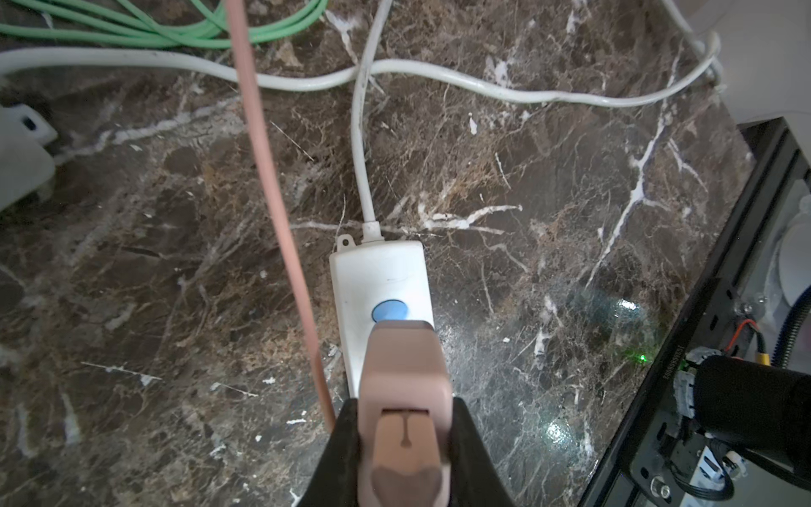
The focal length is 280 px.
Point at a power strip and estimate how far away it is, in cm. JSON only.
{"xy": [379, 282], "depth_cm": 15.4}
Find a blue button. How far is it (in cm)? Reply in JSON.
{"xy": [389, 311], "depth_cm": 15.4}
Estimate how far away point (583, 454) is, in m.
0.226
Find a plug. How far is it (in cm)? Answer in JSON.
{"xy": [404, 396], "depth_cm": 7.0}
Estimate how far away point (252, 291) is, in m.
0.161
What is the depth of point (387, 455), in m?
0.062
